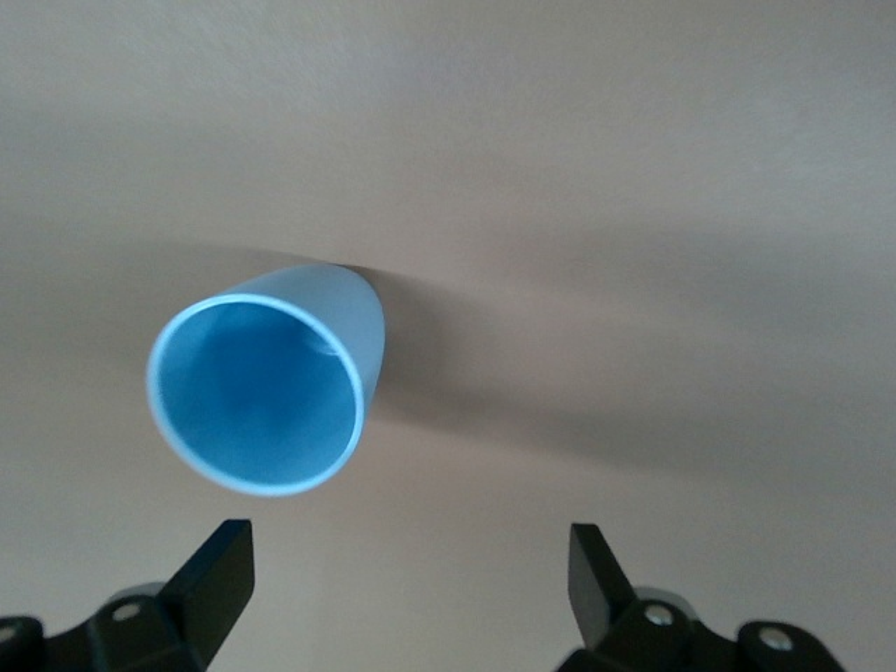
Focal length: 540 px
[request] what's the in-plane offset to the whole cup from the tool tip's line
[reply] 78 millimetres left and 33 millimetres up to line up with the whole cup.
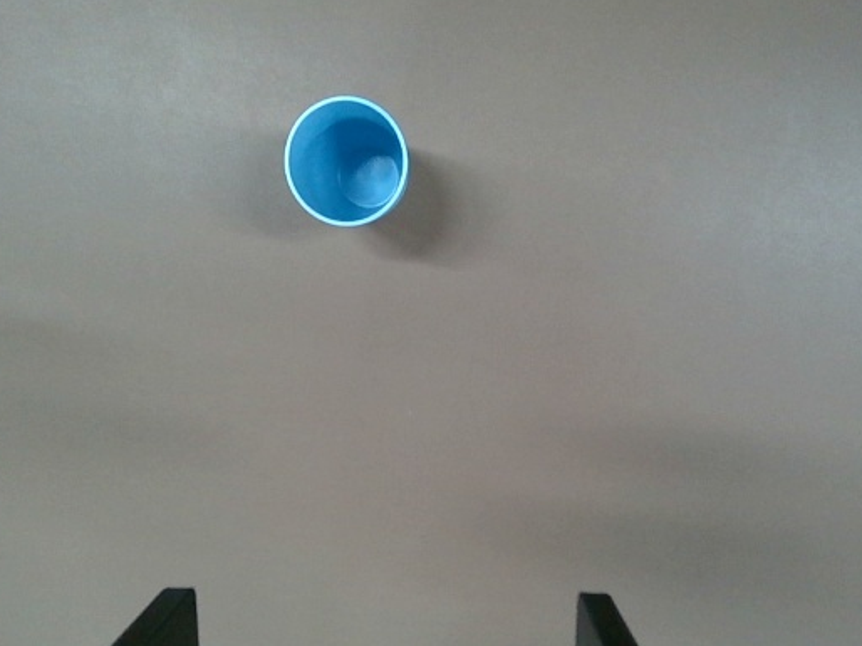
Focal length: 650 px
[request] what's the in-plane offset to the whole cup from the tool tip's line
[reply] 53 millimetres left and 187 millimetres up to line up with the whole cup.
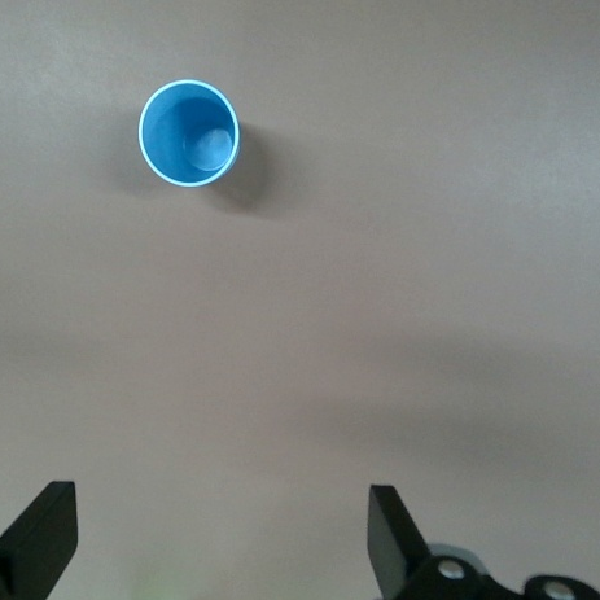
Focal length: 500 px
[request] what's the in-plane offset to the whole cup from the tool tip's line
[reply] 54 millimetres left and 199 millimetres up to line up with the whole cup.
